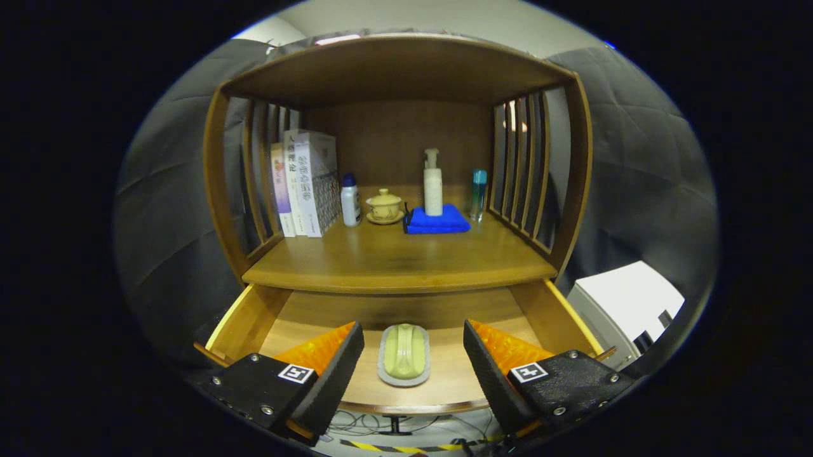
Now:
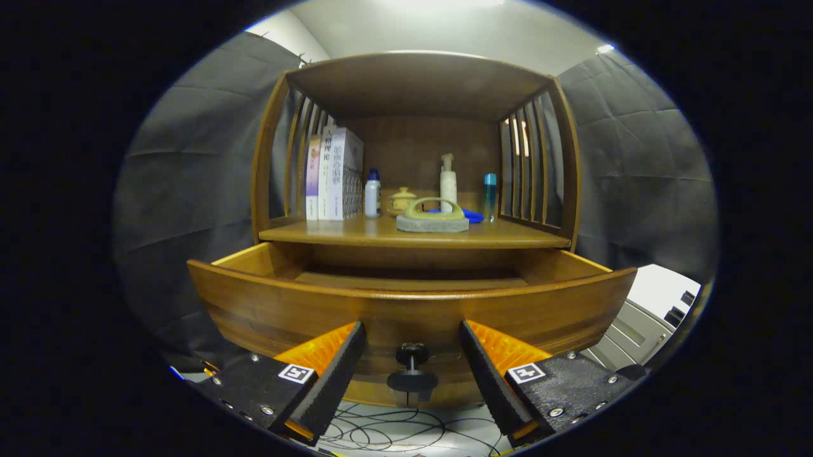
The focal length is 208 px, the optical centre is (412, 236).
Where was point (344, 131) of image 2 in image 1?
[307, 136]
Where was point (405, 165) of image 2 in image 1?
[384, 158]
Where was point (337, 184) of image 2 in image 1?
[309, 200]
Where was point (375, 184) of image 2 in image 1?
[351, 191]
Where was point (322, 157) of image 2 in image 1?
[287, 169]
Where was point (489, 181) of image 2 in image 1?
[478, 179]
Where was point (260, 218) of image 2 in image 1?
[234, 258]
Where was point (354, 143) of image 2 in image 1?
[323, 143]
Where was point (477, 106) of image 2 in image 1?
[469, 91]
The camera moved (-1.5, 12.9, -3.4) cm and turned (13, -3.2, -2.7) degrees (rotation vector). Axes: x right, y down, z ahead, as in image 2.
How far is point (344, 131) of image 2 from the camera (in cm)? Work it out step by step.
Same point in image 1: (307, 136)
Lens distortion: too large to triangulate
Depth by eye: about 40.5 cm
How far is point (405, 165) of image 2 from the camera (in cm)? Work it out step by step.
Same point in image 1: (384, 158)
Lens distortion: too large to triangulate
Depth by eye: about 59.2 cm
